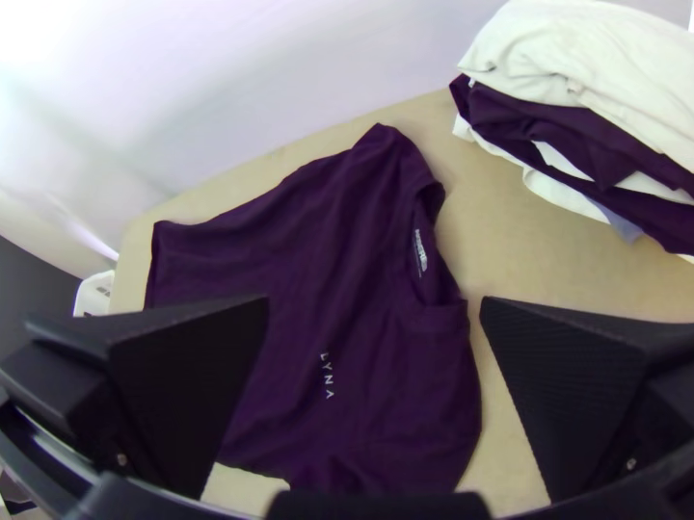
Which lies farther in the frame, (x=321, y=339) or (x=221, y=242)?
(x=221, y=242)

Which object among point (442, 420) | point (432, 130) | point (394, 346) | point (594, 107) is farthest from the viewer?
point (432, 130)

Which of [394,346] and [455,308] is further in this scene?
[394,346]

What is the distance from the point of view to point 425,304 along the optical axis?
0.320 meters

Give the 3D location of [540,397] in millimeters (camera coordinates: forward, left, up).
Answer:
(69, -48, -37)

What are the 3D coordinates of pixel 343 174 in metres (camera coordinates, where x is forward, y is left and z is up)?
(0.403, 0.005, 0.106)

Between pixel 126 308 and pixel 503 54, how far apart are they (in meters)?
0.854

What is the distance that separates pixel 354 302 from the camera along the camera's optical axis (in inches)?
14.31

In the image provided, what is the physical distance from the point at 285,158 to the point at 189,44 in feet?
0.902

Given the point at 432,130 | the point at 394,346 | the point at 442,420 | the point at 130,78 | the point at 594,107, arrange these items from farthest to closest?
the point at 130,78 > the point at 432,130 > the point at 394,346 > the point at 442,420 > the point at 594,107

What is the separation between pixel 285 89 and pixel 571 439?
2.019ft

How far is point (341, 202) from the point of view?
391 millimetres

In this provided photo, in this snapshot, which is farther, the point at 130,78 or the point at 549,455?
the point at 130,78

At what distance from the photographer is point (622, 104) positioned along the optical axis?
17.2 centimetres

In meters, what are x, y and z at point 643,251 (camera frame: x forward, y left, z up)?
(0.233, -0.295, -0.003)

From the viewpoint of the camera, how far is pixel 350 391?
0.339 m

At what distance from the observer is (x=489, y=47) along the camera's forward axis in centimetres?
24.6

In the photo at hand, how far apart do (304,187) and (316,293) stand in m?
0.146

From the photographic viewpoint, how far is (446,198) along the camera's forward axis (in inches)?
14.47

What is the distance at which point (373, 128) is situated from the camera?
0.436 metres

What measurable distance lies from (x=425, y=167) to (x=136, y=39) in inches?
21.36

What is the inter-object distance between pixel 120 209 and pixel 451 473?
107.3 cm

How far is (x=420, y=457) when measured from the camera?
268 millimetres
